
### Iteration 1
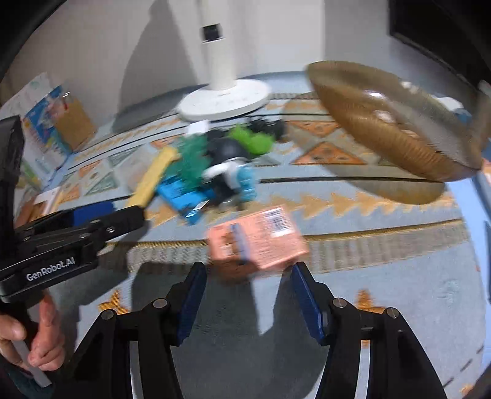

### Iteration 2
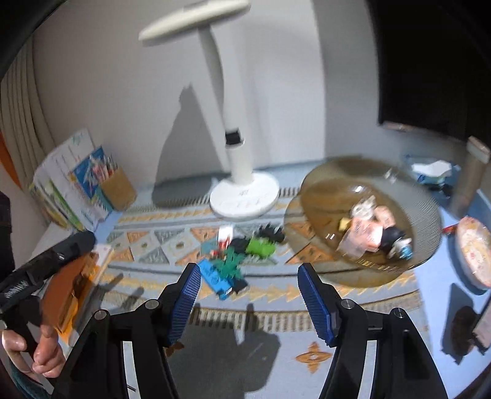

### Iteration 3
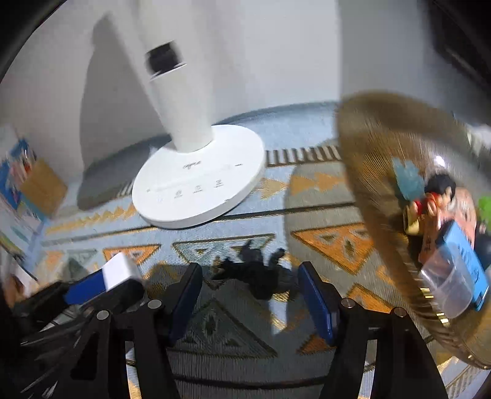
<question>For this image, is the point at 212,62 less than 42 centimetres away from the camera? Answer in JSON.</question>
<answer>{"value": true}</answer>
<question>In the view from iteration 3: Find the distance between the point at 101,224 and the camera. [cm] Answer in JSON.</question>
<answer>{"value_cm": 19.3}</answer>
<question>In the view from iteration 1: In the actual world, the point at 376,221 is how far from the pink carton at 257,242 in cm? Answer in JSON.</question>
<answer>{"value_cm": 10.8}</answer>
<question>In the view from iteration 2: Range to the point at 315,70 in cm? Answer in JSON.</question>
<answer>{"value_cm": 29.3}</answer>
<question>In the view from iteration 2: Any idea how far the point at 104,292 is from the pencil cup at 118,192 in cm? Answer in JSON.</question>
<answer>{"value_cm": 31.1}</answer>
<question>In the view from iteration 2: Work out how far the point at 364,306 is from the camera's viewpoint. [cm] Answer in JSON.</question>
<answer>{"value_cm": 20.8}</answer>
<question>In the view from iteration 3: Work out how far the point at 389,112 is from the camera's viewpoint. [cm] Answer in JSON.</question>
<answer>{"value_cm": 13.5}</answer>
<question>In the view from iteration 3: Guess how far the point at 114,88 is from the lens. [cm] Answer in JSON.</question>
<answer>{"value_cm": 18.2}</answer>
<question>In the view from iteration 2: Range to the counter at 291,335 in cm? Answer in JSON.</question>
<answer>{"value_cm": 20.8}</answer>
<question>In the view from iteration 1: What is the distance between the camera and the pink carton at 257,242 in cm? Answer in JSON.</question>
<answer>{"value_cm": 12.1}</answer>
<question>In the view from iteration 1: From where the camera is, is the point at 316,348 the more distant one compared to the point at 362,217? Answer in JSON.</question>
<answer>{"value": false}</answer>
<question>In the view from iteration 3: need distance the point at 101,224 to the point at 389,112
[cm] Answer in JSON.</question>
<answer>{"value_cm": 37.0}</answer>
